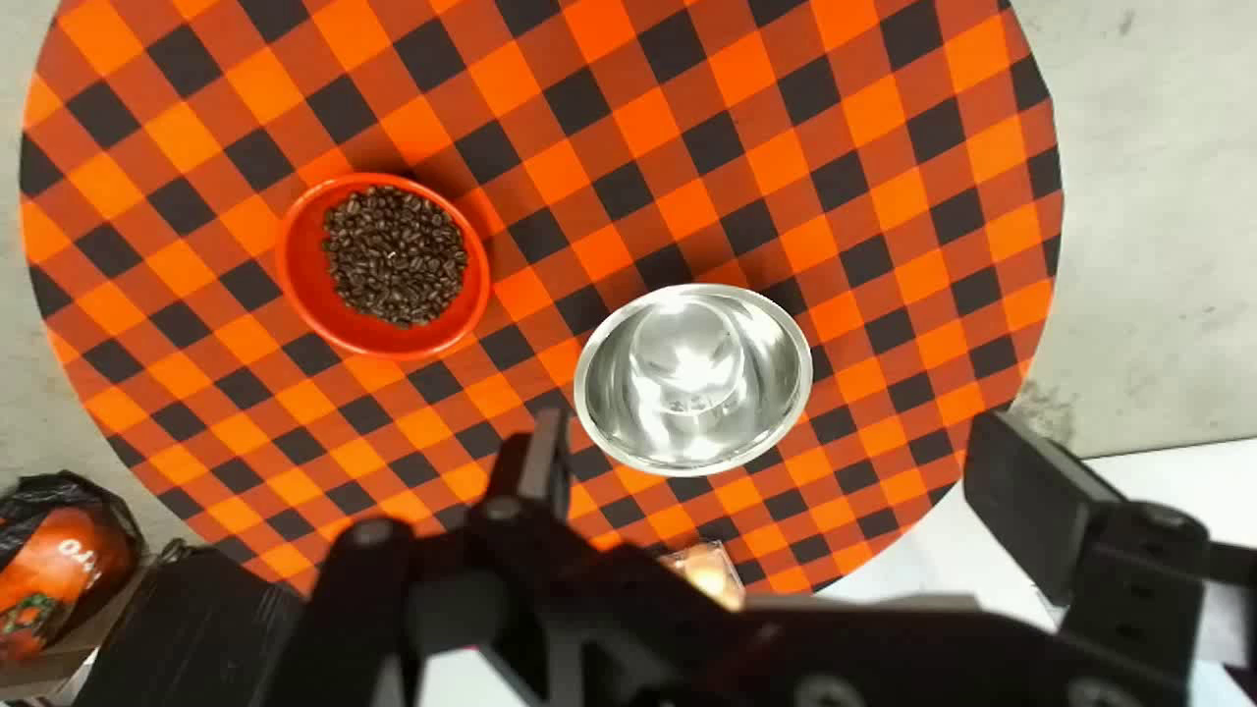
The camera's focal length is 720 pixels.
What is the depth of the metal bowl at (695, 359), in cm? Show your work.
Real size ≈ 19.8 cm
Opposite edges: (575, 380), (811, 380)
Size in the image = 811 - 575 = 236 px
Depth = focal length · real size / size in the image = 720 · 19.8 / 236 = 60.4 cm
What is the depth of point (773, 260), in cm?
62.6
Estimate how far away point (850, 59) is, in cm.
53.6
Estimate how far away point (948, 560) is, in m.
1.575
